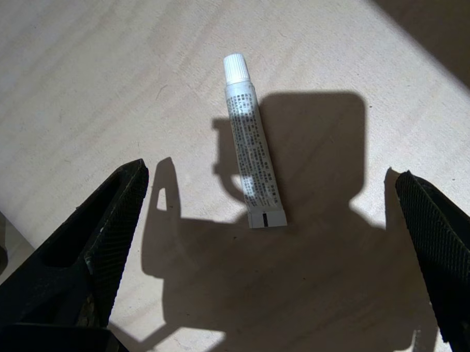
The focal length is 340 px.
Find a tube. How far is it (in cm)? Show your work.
Position in the image: (265, 210)
Opposite edges: (235, 54), (268, 226)
Size in pixels = sqrt((268 - 235)**2 + (226 - 54)**2) = 175 px
Real size ~ 7.7 cm
Depth = focal length * real size / size in pixels = 340 * 7.7 / 175 = 15.0 cm
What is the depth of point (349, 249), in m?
0.145
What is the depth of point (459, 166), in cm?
13.7
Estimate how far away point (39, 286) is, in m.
0.066
